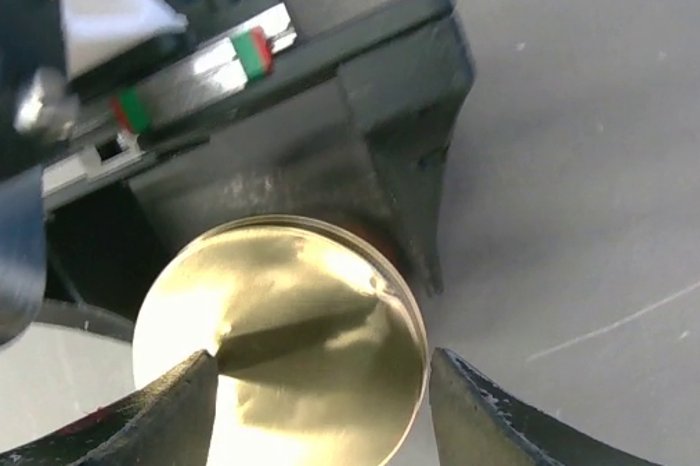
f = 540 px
[request] What's the straight-line gap from fingertip to the round gold lid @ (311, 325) in cm?
[reply] 1.1 centimeters
